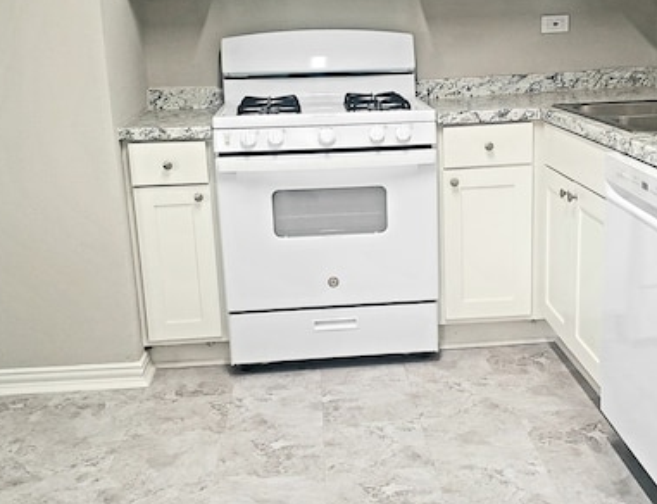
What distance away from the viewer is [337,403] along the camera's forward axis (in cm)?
282

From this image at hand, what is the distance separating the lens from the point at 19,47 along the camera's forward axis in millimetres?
2726

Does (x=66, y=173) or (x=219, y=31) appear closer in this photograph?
(x=66, y=173)

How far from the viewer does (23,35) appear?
272 centimetres

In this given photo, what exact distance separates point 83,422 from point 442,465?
48.5 inches

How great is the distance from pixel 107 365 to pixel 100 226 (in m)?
0.52

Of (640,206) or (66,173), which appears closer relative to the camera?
(640,206)

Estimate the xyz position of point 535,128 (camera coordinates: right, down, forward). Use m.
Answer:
(0.76, -0.45, 2.98)

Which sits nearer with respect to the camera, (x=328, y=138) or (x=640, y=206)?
(x=640, y=206)

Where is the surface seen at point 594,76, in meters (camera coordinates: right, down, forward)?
(1.15, -0.76, 3.47)

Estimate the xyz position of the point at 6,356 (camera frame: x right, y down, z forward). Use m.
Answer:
(-1.17, 0.38, 3.02)

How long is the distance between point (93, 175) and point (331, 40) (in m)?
1.15

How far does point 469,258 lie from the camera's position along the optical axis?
309 cm

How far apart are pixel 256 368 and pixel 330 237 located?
602 millimetres

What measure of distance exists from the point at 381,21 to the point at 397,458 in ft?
6.10

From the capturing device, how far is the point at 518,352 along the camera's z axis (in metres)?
3.16

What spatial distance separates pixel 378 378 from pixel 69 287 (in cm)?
116

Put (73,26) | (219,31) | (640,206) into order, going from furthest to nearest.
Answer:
(219,31) > (73,26) > (640,206)

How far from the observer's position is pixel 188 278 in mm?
3055

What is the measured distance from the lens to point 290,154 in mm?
2888

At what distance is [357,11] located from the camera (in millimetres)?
3396

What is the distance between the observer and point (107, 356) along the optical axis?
3.03 m

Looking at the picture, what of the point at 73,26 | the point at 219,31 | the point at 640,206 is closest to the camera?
the point at 640,206
